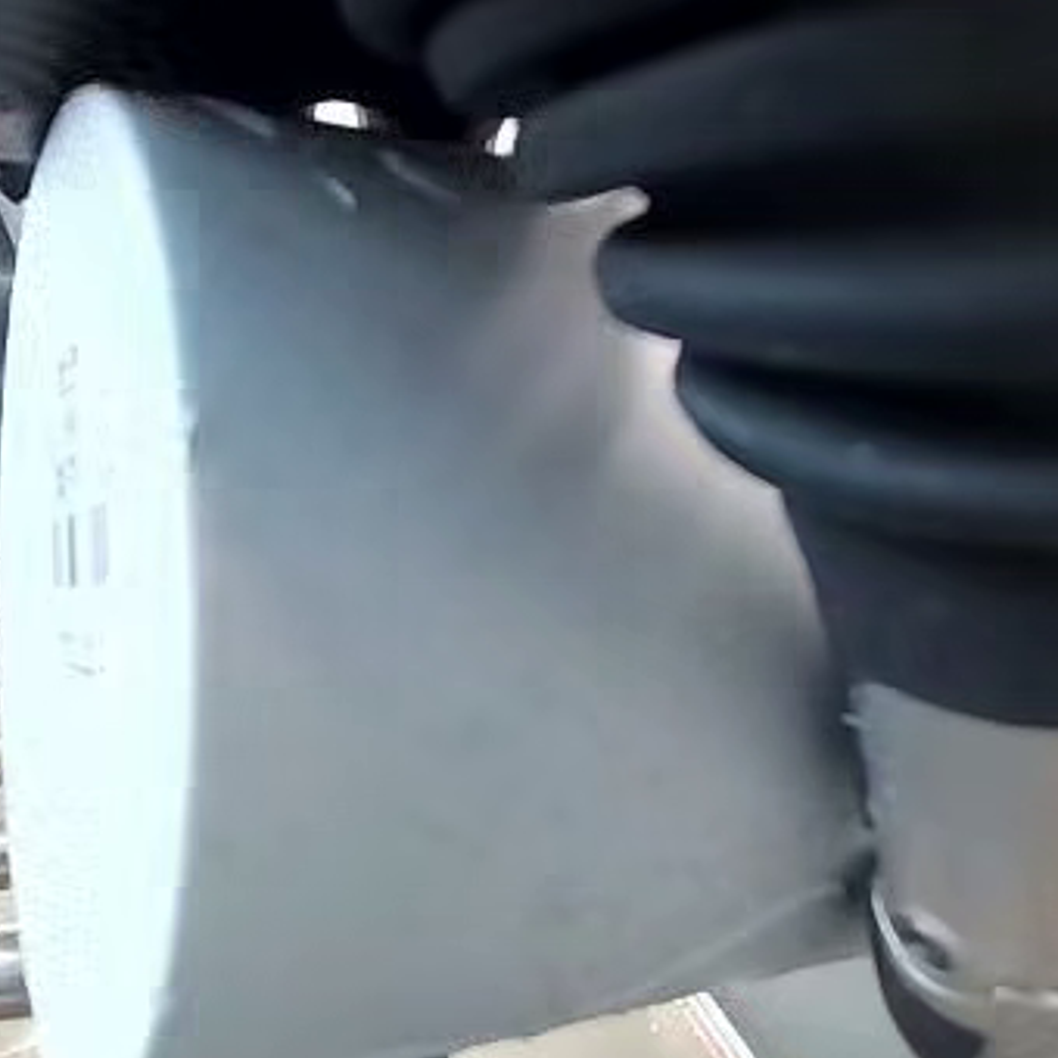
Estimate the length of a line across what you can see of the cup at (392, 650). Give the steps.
Actual size ≈ 7.4 cm
Endpoints: (285, 124), (473, 1045)
Apparent size = √((473 − 285)² + (1045 − 124)²) = 940 px
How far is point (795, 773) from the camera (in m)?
0.080
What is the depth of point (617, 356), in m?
0.078
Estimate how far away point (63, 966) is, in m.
0.078
